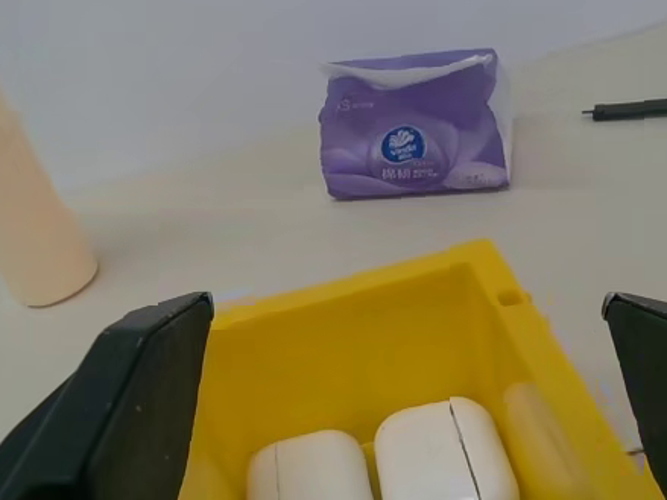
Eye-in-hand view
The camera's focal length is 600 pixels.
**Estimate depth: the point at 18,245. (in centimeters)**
34.2

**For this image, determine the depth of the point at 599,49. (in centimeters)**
50.5

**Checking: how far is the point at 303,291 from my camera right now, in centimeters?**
19.0

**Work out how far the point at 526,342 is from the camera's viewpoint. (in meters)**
0.157

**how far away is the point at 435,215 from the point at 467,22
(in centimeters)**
20.0

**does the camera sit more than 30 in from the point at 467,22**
No

